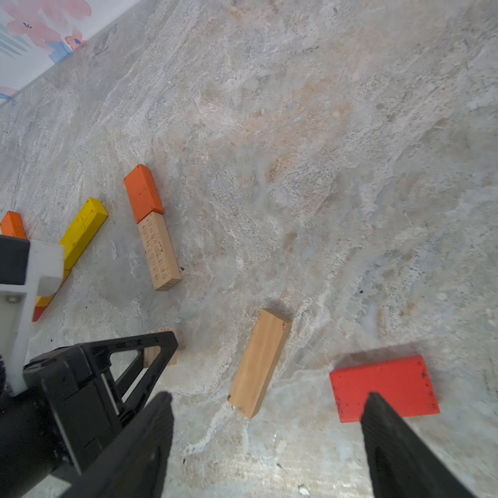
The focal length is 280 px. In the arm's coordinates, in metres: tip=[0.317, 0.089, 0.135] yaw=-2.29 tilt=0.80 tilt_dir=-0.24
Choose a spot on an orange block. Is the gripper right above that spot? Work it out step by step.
Orange block: at (144, 194)
Where the gripper would land: (344, 359)
Error right in the picture ≈ -0.202 m
Error up in the picture ≈ 0.149 m
Picture right, in the arm's axes = (cos(yaw), sin(yaw)) = (cos(-2.29), sin(-2.29)) = (-0.659, -0.752)
Picture up, in the arm's axes = (-sin(yaw), cos(yaw)) = (0.752, -0.659)
Move = error right · picture right + error up · picture up = -0.202 · (-0.659, -0.752) + 0.149 · (0.752, -0.659) = (0.245, 0.054) m
New position = tip + move = (0.317, 0.089) + (0.245, 0.054) = (0.562, 0.143) m
Distance to move = √(0.245² + 0.054²) = 0.251 m
Lined up (within 0.02 m)? 0.251 ≥ 0.02, so no
